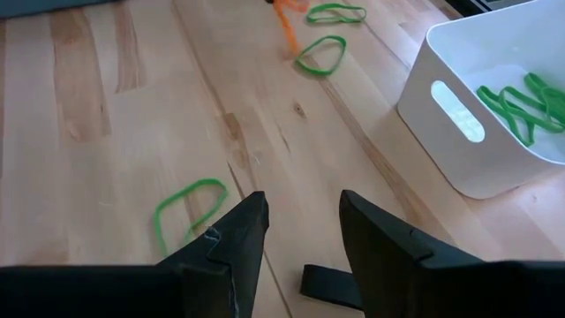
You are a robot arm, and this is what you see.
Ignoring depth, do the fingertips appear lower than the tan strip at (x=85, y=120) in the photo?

yes

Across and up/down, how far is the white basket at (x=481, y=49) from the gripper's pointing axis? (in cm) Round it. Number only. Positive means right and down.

(19, -6)

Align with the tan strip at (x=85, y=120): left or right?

left

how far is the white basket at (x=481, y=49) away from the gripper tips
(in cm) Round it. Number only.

30

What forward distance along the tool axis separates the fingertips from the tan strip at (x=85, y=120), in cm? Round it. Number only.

16

